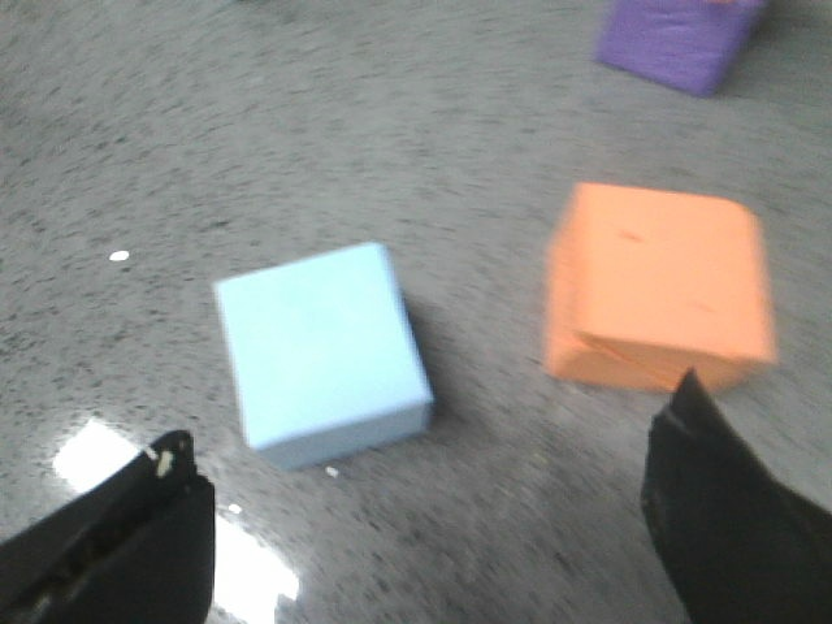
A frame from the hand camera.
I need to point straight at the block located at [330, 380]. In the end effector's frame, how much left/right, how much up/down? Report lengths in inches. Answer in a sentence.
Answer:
Aligning the claw with the block located at [330, 380] in the gripper's frame takes 1.2 in to the left and 1.1 in down.
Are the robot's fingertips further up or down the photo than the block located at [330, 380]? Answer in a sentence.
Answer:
The robot's fingertips are further down in the photo.
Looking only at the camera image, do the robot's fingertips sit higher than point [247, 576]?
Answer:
Yes.
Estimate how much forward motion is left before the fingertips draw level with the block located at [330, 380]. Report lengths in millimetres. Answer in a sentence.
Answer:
For the fingertips to be even with the block located at [330, 380], the arm must advance 86 mm.
